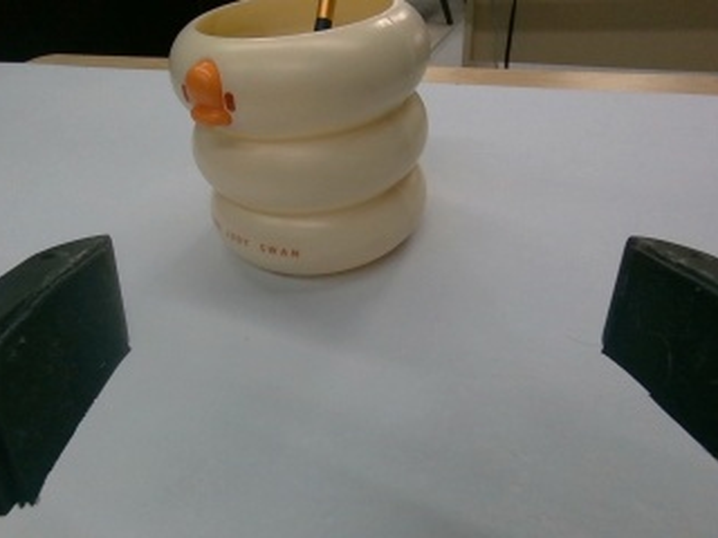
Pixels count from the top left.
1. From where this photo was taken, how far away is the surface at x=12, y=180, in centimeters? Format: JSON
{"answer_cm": 31.6}
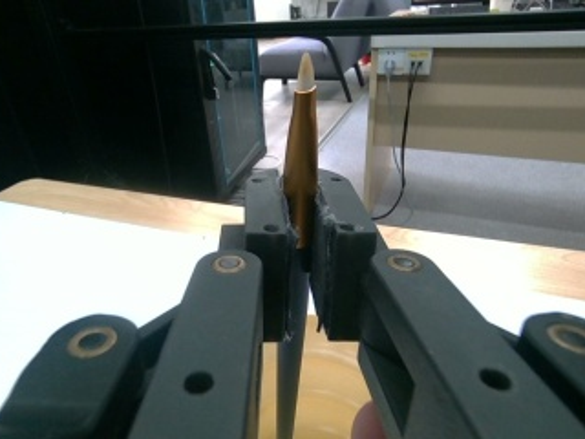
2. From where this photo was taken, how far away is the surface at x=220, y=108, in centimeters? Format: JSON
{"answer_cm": 167.7}
